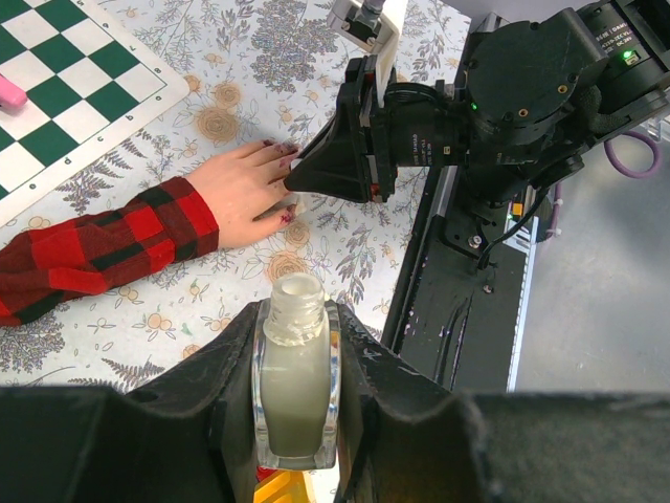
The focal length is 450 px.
the spot at (504, 380) camera distance (cm) ... 46
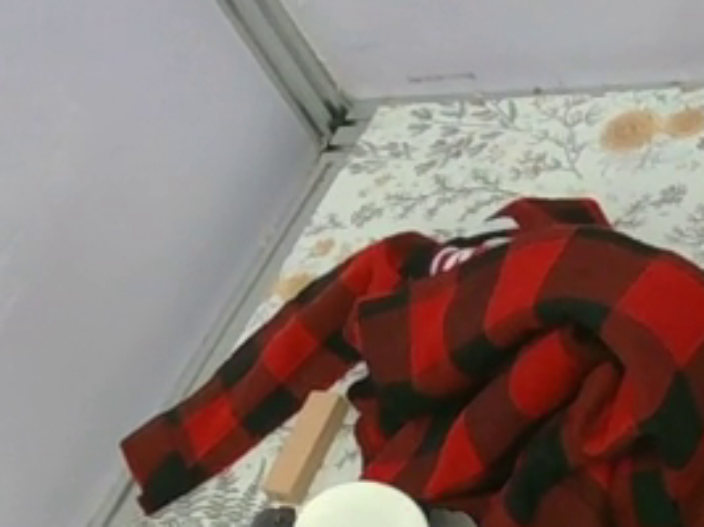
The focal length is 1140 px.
the spot at (235, 227) camera distance (cm) ... 96
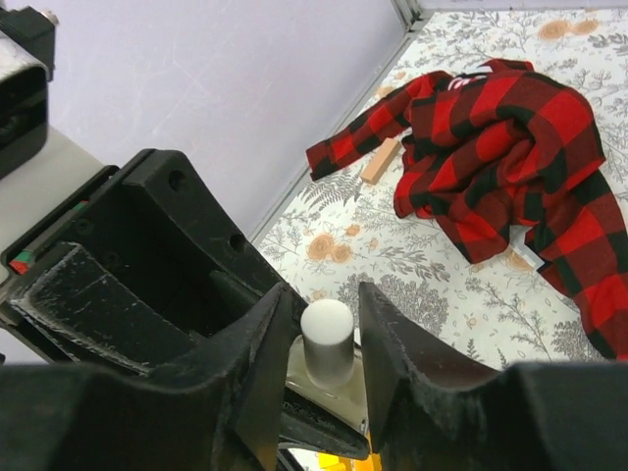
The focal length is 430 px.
the spot at (252, 332) camera distance (cm) ... 10
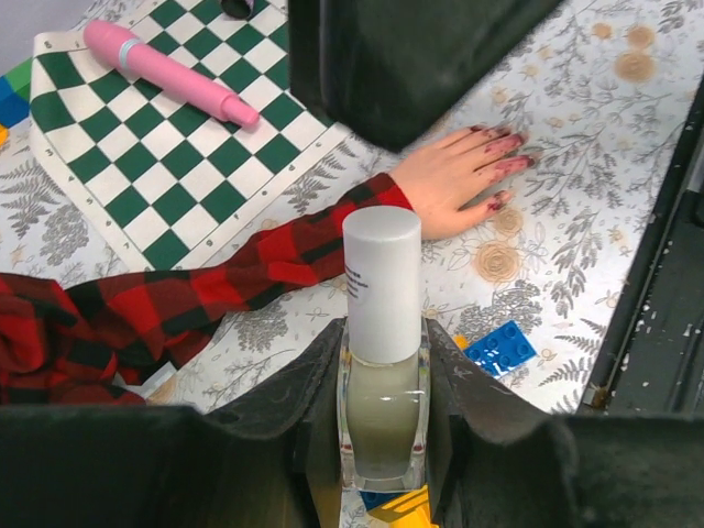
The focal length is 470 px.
the spot at (230, 40) camera distance (cm) ... 57
